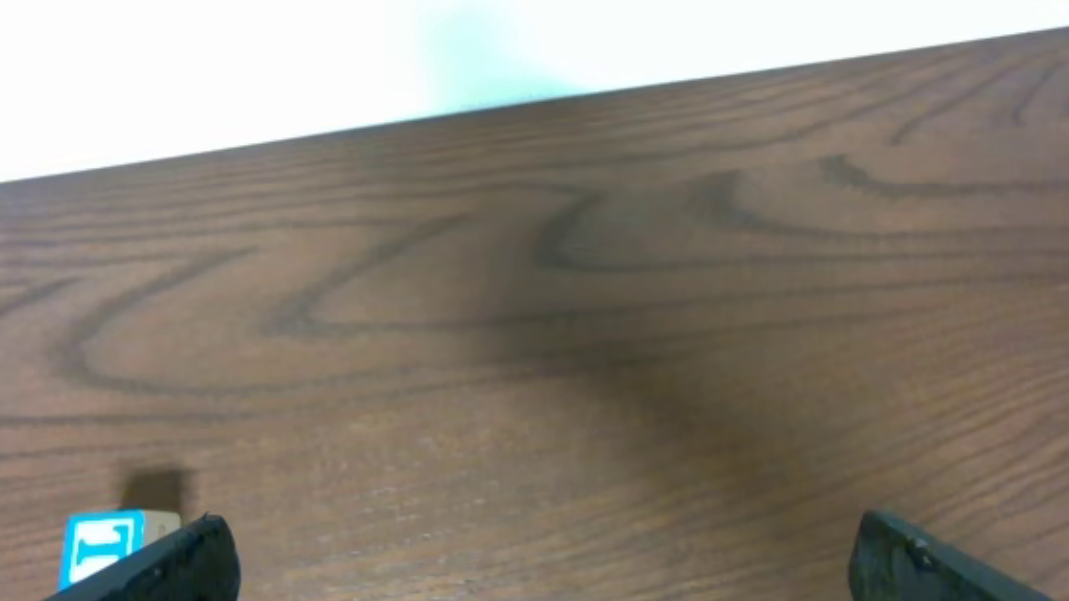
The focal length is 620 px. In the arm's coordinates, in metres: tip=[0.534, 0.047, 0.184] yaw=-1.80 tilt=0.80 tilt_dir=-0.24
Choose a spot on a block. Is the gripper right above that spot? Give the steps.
Block: pixel (106, 534)
Spot straight below the gripper: (526, 577)
Error right in the image ≈ -0.167 m
Error up in the image ≈ 0.013 m
Image right, in the arm's axes = (cos(yaw), sin(yaw)) = (cos(-1.80), sin(-1.80)) = (-0.227, -0.974)
Image up, in the arm's axes = (-sin(yaw), cos(yaw)) = (0.974, -0.227)
Move = error right × image right + error up × image up = -0.167 × (-0.227, -0.974) + 0.013 × (0.974, -0.227) = (0.051, 0.160) m
Target = tip + move = (0.534, 0.047) + (0.051, 0.160) = (0.585, 0.207) m
Distance to move = √(0.051² + 0.160²) = 0.168 m
Lined up (within 0.02 m)? 0.168 ≥ 0.02, so no
